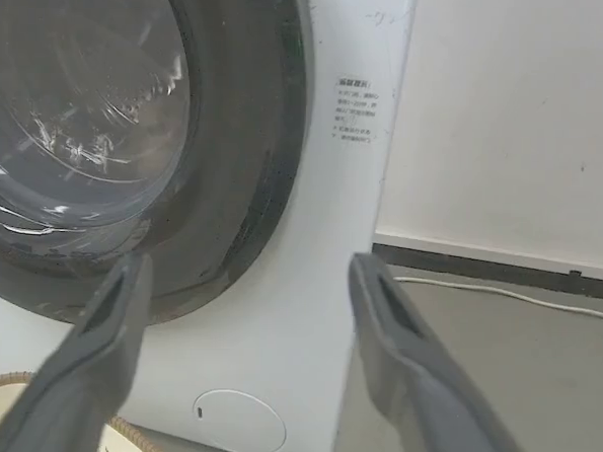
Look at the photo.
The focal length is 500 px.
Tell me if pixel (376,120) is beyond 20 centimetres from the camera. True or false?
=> True
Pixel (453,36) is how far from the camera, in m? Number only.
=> 0.850
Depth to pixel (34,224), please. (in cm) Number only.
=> 48.2
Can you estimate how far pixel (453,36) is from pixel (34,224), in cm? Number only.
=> 70.6
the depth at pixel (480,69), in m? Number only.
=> 0.865
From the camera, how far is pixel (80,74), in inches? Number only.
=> 17.7
